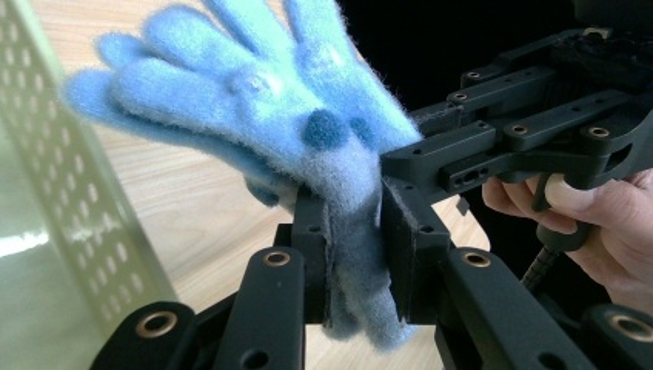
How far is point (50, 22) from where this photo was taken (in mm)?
251

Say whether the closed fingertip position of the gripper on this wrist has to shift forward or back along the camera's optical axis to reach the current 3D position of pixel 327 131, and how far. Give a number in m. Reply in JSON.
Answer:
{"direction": "back", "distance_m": 0.030}

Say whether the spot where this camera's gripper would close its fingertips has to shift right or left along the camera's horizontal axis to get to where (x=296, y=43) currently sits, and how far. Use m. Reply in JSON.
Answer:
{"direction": "left", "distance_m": 0.019}

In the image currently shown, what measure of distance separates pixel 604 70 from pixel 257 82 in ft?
0.446

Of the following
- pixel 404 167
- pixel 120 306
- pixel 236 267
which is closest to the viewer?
pixel 404 167

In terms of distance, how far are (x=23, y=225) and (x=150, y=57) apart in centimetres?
15.8

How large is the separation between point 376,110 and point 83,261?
0.166 metres

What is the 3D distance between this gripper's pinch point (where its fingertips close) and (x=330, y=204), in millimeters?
31

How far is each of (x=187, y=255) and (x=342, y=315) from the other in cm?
17.4

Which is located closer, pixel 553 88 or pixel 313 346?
pixel 553 88

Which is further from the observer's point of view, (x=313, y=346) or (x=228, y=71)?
(x=313, y=346)

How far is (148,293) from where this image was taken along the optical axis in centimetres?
13.7

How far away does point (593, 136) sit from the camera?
0.103 m

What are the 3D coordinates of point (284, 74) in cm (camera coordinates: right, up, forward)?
(-1.2, 3.0, 9.1)

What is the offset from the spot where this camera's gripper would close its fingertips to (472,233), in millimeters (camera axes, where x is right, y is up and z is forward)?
(227, -71, 429)

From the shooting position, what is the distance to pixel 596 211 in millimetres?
129

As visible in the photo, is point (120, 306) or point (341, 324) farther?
point (120, 306)

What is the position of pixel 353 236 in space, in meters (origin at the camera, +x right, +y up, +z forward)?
(0.007, -0.013, 0.085)

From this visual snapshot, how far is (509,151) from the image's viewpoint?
11.6 centimetres

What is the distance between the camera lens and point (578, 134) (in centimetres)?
11.0

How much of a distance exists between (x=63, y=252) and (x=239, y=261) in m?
0.109

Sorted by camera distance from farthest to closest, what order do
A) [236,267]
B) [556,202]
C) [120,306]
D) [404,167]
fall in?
1. [236,267]
2. [120,306]
3. [556,202]
4. [404,167]

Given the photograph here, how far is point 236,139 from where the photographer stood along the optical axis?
0.085 m

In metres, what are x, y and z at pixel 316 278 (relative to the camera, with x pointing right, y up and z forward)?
(-0.002, -0.020, 0.071)

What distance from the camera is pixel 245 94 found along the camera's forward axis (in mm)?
83

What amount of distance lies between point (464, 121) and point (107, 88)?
0.129 meters

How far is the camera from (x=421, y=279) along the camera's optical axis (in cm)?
6.8
